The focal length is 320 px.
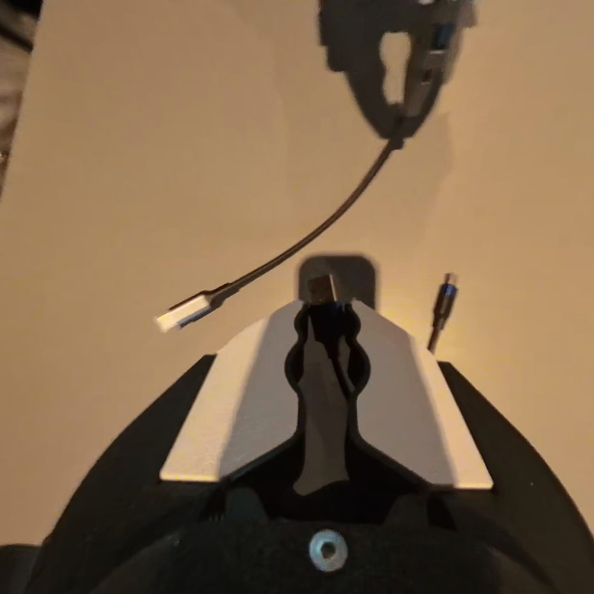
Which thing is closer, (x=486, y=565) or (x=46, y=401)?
(x=486, y=565)

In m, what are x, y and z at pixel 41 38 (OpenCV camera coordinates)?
(-0.173, -0.176, 0.257)

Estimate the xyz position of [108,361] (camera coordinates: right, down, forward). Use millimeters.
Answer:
(-119, 43, 217)

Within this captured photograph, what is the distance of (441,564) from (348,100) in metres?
0.237

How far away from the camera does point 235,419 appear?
7.5 cm

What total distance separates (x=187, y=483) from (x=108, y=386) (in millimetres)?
183

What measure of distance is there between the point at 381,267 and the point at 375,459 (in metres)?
0.146

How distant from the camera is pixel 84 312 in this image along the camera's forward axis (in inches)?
8.83

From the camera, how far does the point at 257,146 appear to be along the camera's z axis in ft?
0.722

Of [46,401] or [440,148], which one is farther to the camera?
[46,401]

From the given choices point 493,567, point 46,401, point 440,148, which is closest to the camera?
point 493,567

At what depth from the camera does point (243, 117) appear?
0.224 metres

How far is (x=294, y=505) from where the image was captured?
0.185 m

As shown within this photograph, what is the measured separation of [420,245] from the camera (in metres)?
0.193

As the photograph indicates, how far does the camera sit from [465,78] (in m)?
0.202

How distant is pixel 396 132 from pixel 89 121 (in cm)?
20.5

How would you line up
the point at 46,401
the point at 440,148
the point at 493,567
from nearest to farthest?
the point at 493,567 < the point at 440,148 < the point at 46,401

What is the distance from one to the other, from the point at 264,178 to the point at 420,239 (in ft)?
0.347

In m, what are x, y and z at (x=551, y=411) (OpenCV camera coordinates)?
(0.147, 0.066, 0.167)

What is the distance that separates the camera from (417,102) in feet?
0.518

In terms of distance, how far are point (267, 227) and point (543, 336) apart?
0.179m

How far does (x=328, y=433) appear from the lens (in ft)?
0.614
